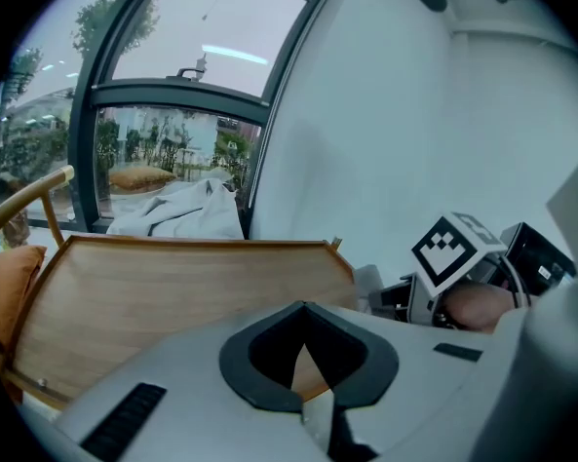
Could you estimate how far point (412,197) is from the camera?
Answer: 24.9 cm
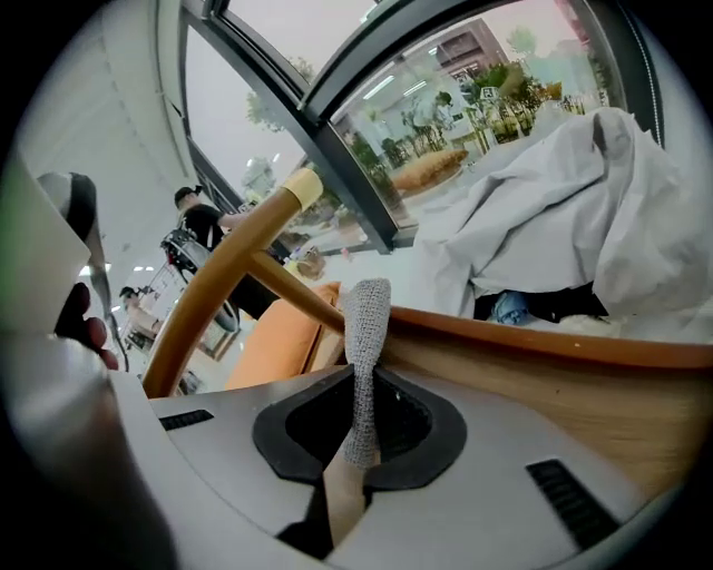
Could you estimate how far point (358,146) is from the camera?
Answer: 54.3 cm
